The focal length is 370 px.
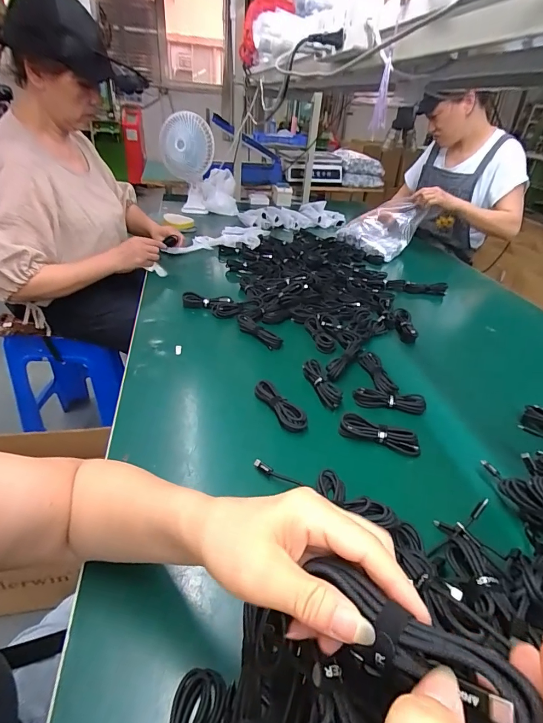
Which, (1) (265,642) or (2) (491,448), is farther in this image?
(2) (491,448)

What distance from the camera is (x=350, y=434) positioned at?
1.723 feet

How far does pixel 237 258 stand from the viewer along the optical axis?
1112 mm

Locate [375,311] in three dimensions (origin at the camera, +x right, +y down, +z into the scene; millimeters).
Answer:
(241, -116, 848)

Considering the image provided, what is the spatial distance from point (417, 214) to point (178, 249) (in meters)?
0.842

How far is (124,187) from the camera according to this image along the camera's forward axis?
119.7cm

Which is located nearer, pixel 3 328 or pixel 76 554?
pixel 76 554

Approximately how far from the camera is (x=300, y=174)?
1804mm

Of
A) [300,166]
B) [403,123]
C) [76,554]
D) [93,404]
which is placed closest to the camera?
[76,554]

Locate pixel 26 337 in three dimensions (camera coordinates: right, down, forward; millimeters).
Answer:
(-710, -69, 1061)

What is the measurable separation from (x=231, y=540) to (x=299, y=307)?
679 mm

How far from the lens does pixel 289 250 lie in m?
1.073

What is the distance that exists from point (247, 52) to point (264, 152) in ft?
1.631

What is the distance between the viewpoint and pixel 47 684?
43.2 cm

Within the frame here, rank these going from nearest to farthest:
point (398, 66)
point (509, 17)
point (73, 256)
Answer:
1. point (509, 17)
2. point (398, 66)
3. point (73, 256)

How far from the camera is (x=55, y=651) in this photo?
463mm

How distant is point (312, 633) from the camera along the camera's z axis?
0.196m

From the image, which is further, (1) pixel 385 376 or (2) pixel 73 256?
(2) pixel 73 256

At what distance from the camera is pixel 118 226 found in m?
1.028

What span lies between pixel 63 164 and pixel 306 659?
1.079 metres

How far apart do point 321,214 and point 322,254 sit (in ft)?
1.398

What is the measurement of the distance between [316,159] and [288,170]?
14.6 cm

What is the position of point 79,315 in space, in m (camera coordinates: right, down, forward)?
(-0.511, -0.122, 0.977)
